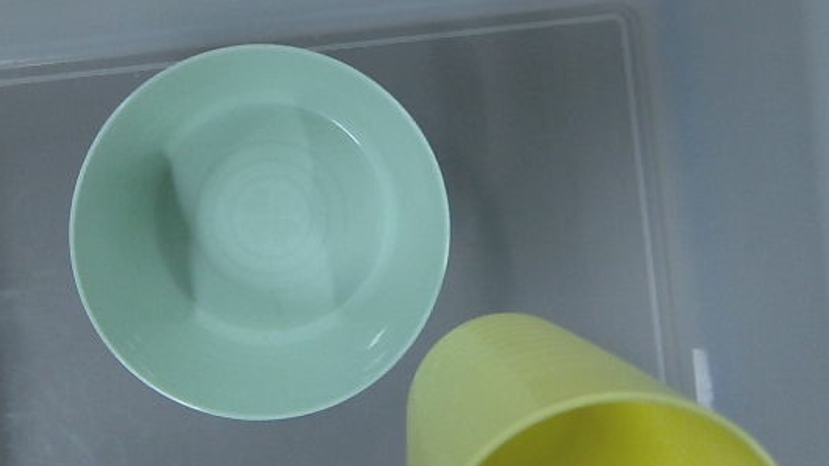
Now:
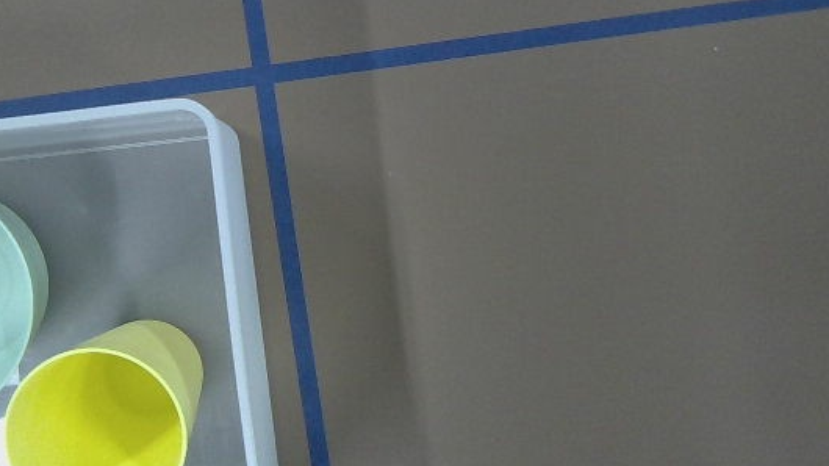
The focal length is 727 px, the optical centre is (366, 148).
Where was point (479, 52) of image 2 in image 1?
out of view
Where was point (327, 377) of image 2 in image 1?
hidden
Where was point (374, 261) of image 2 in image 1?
hidden
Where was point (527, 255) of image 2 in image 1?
out of view
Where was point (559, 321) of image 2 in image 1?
out of view
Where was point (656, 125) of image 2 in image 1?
out of view
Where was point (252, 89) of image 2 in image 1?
out of view
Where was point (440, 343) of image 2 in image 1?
out of view
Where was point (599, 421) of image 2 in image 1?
out of view
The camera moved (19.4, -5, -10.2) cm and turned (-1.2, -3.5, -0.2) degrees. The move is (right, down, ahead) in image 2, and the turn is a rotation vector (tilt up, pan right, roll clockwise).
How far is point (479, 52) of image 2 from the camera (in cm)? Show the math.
Match in image 1: out of view, so can't triangulate
Estimated depth ≈ 37.9 cm
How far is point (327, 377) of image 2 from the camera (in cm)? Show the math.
Match in image 1: hidden, so can't triangulate
Estimated depth ≈ 38.2 cm
